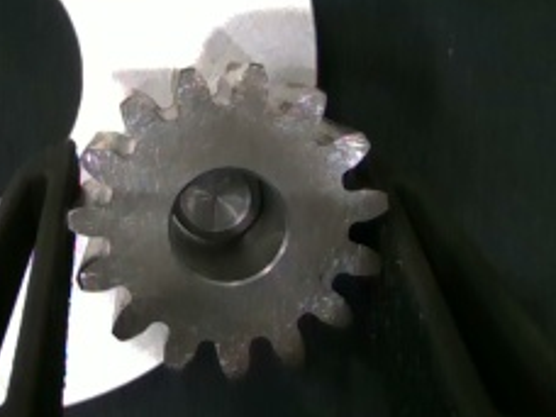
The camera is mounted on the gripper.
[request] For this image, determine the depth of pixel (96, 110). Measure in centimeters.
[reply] I'd say 14.3 centimeters.
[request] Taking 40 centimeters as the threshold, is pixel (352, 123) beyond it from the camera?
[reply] no
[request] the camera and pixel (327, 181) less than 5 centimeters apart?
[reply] no
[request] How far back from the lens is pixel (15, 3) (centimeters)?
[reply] Approximately 14.5 centimeters.
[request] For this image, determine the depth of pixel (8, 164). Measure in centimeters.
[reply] It's roughly 14.9 centimeters from the lens.
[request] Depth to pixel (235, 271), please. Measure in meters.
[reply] About 0.109 meters from the camera.
